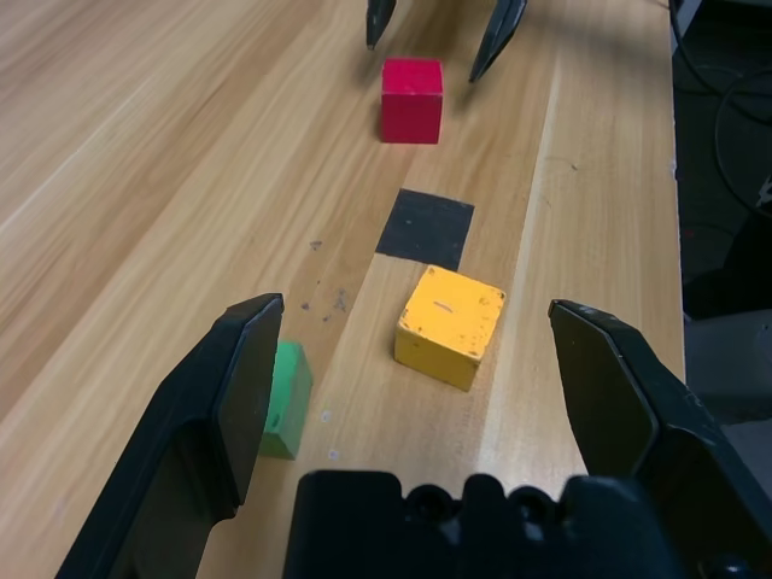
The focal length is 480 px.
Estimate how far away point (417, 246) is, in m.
0.276
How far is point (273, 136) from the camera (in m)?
0.333
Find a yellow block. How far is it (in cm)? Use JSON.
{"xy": [446, 325], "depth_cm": 20.6}
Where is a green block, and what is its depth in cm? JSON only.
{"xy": [291, 391], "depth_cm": 18.9}
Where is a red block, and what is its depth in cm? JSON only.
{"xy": [411, 93], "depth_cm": 29.5}
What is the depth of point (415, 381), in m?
0.229
